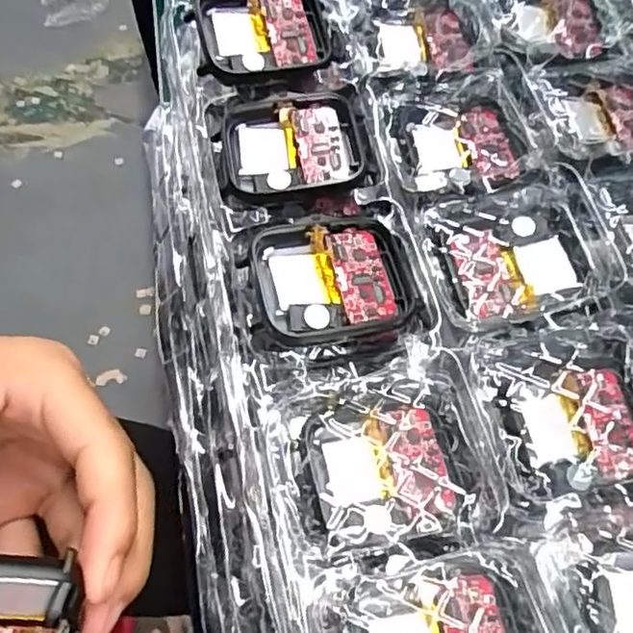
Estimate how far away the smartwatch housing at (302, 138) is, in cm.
20.2
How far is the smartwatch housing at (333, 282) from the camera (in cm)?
17.8
